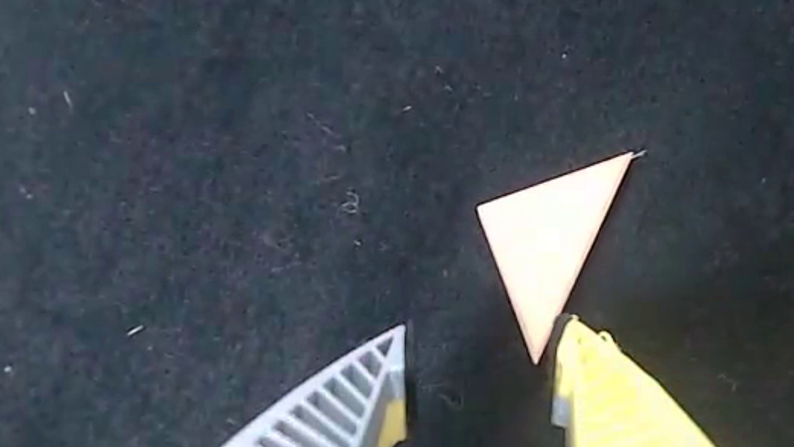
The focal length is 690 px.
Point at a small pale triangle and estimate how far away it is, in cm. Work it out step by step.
Location: (549, 239)
Opposite edges: (479, 205), (586, 257)
Span in pixels = √((586 - 479)² + (257 - 205)²) = 119 px
Real span ≈ 2.6 cm
Distance from the camera = focal length · real span / span in pixels = 690 · 2.6 / 119 = 15.1 cm
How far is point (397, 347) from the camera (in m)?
0.125
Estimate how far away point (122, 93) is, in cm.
15.7
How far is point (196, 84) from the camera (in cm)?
15.7
